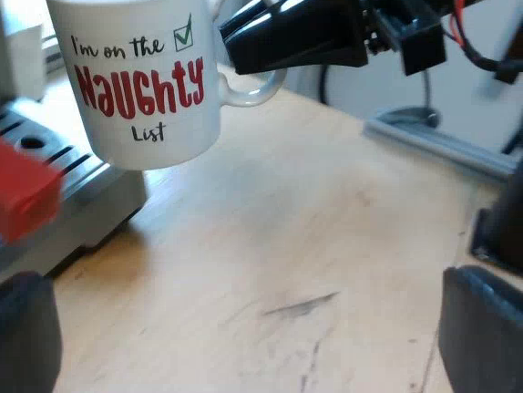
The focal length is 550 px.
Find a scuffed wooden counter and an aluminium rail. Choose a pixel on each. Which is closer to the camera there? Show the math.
Scuffed wooden counter: pixel (304, 229), depth: about 47.2 cm
Aluminium rail: pixel (436, 142), depth: about 60.3 cm
Compare the depths: 47.2 < 60.3
Closer to the camera: scuffed wooden counter
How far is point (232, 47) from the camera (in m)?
0.303
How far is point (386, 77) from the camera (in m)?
1.283
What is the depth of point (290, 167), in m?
0.546
